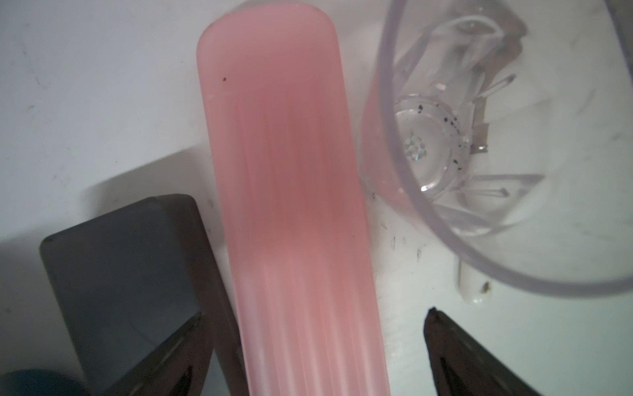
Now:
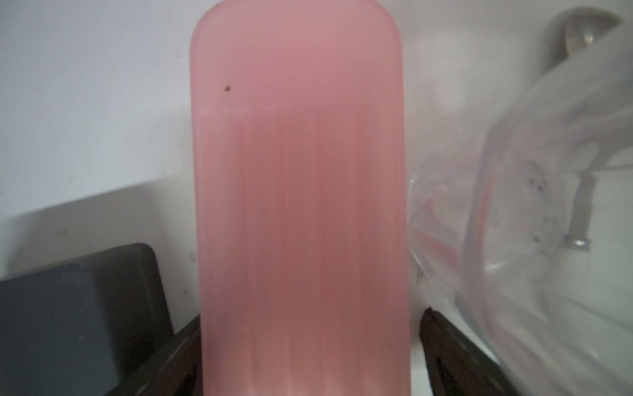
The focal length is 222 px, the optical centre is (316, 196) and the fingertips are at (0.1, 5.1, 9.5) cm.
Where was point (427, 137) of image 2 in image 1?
[365, 99]
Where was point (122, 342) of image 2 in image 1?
[186, 252]
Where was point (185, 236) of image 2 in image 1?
[213, 187]
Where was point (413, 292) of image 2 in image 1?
[367, 206]
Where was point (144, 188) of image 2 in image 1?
[182, 155]
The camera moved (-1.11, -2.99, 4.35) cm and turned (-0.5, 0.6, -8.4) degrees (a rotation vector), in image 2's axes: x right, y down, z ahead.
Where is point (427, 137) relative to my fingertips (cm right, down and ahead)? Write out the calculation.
Same point in image 1: (365, 99)
Lens distortion: small
With the camera's turn undone = (365, 99) rotated by (0.5, -0.6, 8.4) degrees = (377, 105)
Parallax in x = 377 - 427 = -50 px
Pixels from centre = 377 - 316 = 61 px
Depth = (focal length * move right - pixels from centre * move ahead) / parallax = (222 * (-1.11) - 61 * 4.35) / (-50) = (-246.42 - 265.35) / (-50) = -511.77 / (-50) = 10.2 cm
Right of the camera: about 5.1 cm
Down from the camera: about -2.5 cm
Offset = (right, down, depth) - fingertips = (5.1, -2.5, 10.2) - (0.1, 5.1, 9.5) = (5.0, -7.6, 0.7) cm
Between the fingers? no
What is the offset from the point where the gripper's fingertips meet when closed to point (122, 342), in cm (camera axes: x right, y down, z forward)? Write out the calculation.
Same point in image 1: (186, 252)
Lens distortion: small
With the camera's turn undone = (186, 252) rotated by (0.5, -0.6, 8.4) degrees = (176, 230)
Parallax in y = 230 - 342 = -112 px
Pixels from centre = 230 - 196 = 34 px
Depth = (focal length * move down - pixels from centre * move ahead) / parallax = (222 * (-2.99) - 34 * 4.35) / (-112) = (-663.78 - 147.9) / (-112) = -811.68 / (-112) = 7.2 cm
Right of the camera: about -6.4 cm
Down from the camera: about 4.5 cm
Offset = (right, down, depth) - fingertips = (-6.4, 4.5, 7.2) - (0.1, 5.1, 9.5) = (-6.5, -0.6, -2.3) cm
Between the fingers? no
